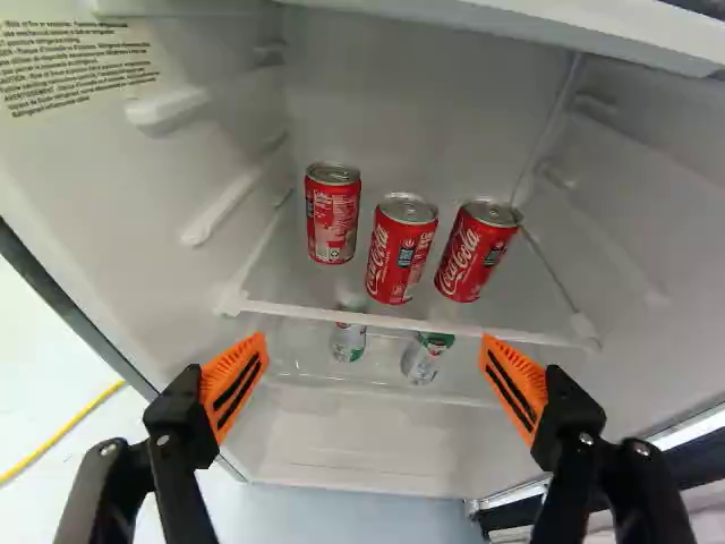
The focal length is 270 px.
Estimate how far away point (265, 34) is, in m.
0.282
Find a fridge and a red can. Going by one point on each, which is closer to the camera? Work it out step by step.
Fridge: pixel (164, 125), depth ≈ 17.1 cm
Red can: pixel (406, 221), depth ≈ 22.5 cm
Comparison: 17.1 < 22.5
Closer to the camera: fridge
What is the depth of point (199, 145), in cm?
20.8
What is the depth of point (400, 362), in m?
0.428
